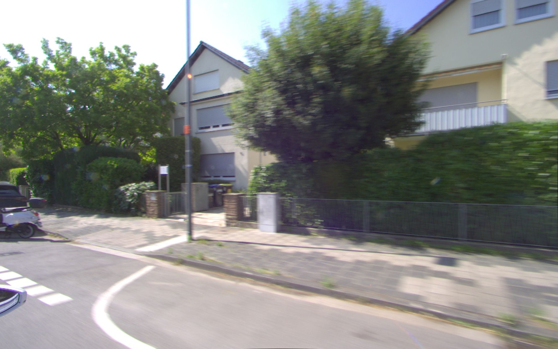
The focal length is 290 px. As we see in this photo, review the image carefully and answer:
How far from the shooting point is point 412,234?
639 cm

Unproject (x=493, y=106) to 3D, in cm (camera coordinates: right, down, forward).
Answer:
(828, -272, 1105)

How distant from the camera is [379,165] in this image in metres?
7.18

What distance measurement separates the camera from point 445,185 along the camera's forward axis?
20.0 feet

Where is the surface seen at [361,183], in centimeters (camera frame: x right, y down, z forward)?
(206, 8, 711)

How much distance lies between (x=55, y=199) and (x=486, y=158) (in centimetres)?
2041

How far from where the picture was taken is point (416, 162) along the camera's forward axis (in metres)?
6.67

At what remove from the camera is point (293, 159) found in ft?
27.0

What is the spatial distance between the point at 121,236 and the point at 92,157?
25.5 ft

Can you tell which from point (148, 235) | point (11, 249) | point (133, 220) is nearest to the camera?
point (11, 249)

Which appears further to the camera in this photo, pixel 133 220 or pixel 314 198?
pixel 133 220

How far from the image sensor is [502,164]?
219 inches

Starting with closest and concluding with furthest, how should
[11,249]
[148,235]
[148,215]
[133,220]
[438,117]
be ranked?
[11,249] < [148,235] < [133,220] < [148,215] < [438,117]

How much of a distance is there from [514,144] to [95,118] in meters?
16.8

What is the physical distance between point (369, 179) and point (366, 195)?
1.31 feet

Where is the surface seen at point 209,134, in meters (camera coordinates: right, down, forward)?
(-4.37, -2.74, 17.81)

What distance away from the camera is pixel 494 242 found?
5601 mm

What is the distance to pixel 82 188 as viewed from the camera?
1418cm

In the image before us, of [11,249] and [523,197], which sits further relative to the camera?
[11,249]

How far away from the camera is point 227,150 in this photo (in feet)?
56.0

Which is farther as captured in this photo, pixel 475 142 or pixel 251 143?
pixel 251 143

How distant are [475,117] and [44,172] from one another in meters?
22.2

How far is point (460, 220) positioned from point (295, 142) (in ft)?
14.0
